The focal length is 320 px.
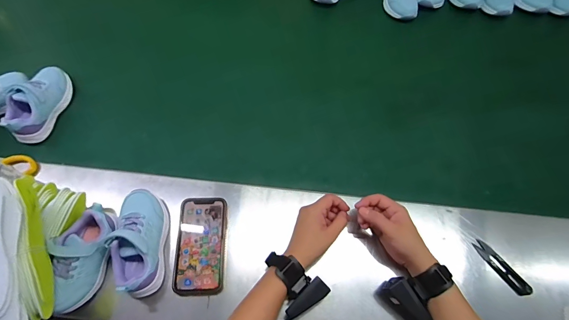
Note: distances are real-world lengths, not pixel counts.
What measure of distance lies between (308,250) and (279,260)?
0.048 meters

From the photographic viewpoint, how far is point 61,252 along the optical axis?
1.517ft

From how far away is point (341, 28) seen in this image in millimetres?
766

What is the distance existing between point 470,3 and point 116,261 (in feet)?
3.135

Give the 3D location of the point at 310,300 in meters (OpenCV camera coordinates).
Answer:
(0.039, 0.210, 0.480)

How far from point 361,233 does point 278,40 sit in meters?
0.489

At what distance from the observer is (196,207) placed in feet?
1.802

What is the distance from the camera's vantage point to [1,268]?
14.92 inches

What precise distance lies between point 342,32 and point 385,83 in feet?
0.583

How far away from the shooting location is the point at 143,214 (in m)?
0.507

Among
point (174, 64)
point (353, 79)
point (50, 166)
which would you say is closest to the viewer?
point (50, 166)

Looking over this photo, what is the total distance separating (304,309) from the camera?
476 millimetres

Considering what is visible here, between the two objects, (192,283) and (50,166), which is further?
(50,166)

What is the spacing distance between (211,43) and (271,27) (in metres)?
0.157

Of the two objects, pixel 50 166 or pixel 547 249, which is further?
pixel 50 166

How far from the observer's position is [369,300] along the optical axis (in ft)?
1.698

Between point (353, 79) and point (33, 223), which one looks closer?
point (33, 223)

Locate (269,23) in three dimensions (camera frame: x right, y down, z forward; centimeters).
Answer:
(-3.5, -32.9, 76.9)

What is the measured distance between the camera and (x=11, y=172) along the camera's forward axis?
0.520 meters

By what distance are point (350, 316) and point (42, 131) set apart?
0.659 metres

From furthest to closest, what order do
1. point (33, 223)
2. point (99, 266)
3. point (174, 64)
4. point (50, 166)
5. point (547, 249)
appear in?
1. point (174, 64)
2. point (50, 166)
3. point (547, 249)
4. point (99, 266)
5. point (33, 223)

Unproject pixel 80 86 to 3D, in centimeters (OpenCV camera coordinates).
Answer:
(-45.3, -16.4, 71.2)

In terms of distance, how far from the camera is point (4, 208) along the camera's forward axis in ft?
1.286
